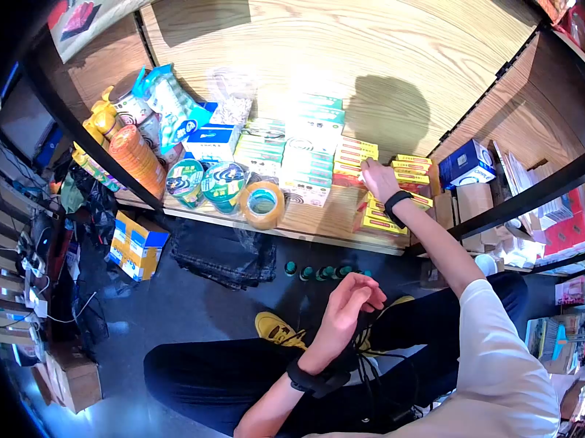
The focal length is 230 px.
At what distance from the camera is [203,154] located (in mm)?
613

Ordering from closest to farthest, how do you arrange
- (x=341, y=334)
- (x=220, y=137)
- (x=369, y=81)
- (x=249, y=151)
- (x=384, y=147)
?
(x=341, y=334), (x=369, y=81), (x=220, y=137), (x=249, y=151), (x=384, y=147)

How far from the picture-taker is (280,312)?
2.329 feet

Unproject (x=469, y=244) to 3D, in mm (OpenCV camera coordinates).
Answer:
(520, 73, 510)

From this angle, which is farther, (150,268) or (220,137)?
(150,268)

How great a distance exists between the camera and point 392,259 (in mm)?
726

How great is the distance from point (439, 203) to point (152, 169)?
928mm

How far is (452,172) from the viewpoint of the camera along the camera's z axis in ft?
1.906

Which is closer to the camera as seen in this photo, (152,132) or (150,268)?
(152,132)

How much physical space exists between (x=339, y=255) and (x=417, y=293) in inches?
12.87

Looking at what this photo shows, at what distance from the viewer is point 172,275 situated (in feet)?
2.500

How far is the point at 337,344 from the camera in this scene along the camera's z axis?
25.9cm

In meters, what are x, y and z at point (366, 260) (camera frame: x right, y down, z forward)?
(0.259, 0.146, 0.756)

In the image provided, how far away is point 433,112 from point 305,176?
1.331 ft

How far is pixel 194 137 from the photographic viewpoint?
56.3 centimetres

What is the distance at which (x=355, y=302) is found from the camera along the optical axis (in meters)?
0.274

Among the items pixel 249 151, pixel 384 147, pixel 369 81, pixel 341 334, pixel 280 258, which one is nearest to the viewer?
pixel 341 334

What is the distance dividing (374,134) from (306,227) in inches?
14.39

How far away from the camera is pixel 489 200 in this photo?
48.8 centimetres

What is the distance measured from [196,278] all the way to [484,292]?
837 millimetres

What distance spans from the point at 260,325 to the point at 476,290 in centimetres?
61.0

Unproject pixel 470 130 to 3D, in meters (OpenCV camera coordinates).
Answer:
(0.508, -0.273, 0.467)

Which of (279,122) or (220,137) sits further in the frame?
(279,122)
